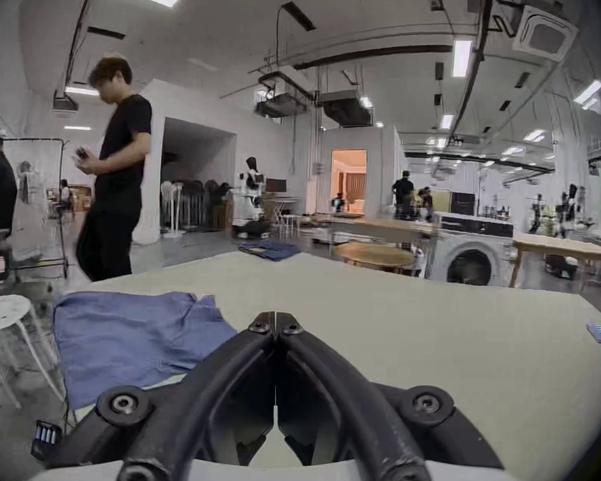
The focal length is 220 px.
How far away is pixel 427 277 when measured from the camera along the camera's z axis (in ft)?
4.82

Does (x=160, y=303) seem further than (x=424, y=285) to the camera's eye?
No

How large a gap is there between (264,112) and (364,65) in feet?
11.97

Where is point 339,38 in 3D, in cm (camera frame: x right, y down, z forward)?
(123.1, -519.9, 404.7)

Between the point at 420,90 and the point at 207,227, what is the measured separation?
8544 millimetres

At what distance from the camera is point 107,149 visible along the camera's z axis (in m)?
0.71

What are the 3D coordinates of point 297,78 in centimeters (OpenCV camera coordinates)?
(2.1, -332.0, 371.0)

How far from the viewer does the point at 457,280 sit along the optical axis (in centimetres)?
130.2

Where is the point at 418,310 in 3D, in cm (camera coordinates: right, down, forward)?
(38.4, 23.0, 63.1)

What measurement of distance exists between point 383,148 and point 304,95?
2690 millimetres

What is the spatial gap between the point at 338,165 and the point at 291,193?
181.6 cm

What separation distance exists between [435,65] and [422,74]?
689 mm

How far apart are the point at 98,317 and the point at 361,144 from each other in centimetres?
677.9

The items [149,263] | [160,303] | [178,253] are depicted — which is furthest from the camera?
[178,253]

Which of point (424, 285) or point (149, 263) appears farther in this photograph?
point (149, 263)

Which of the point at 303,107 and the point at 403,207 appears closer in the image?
the point at 403,207

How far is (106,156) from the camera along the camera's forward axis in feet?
2.36

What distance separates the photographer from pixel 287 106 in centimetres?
525.2

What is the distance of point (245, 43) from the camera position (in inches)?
167.65

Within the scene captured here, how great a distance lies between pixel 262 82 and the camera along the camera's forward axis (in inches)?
166.94

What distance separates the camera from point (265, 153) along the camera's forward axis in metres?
5.58

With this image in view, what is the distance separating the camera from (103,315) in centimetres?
34.8

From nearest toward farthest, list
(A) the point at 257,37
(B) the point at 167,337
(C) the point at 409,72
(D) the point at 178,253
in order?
1. (B) the point at 167,337
2. (D) the point at 178,253
3. (A) the point at 257,37
4. (C) the point at 409,72
